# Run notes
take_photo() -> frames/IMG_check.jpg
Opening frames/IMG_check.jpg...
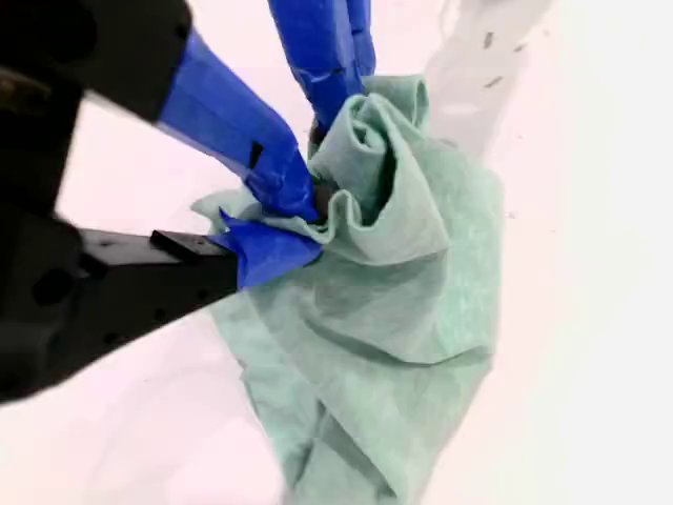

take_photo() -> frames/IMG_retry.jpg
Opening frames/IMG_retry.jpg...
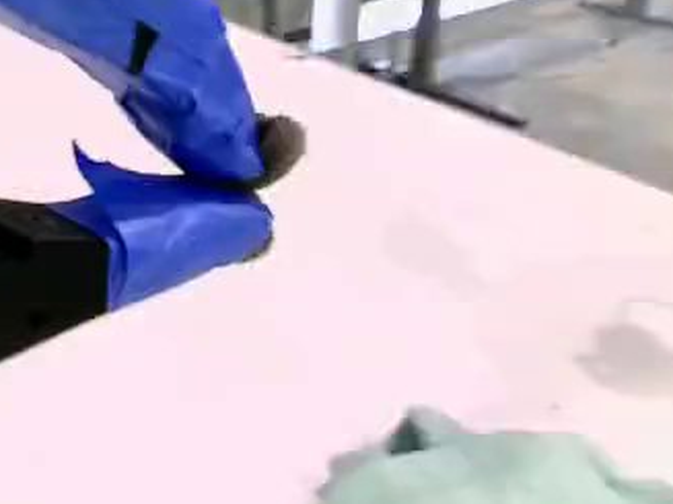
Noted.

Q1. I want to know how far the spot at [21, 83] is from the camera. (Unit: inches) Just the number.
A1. 21.8

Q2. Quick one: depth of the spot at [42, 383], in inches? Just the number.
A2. 13.4

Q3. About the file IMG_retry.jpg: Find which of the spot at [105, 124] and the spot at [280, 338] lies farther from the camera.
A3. spot at [105, 124]

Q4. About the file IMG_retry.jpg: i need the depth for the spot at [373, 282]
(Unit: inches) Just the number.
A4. 14.8

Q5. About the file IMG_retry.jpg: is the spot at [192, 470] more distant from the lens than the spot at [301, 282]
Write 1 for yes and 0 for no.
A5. 0

